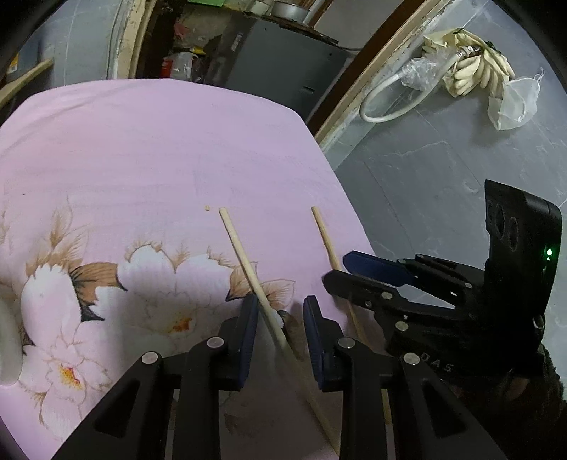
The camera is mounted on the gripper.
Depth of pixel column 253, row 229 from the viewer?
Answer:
5.9 in.
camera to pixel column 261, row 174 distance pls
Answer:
7.2 in.
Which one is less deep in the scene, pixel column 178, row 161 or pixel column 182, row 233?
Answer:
Pixel column 182, row 233.
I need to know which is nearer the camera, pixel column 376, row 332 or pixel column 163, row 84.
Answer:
Pixel column 376, row 332.
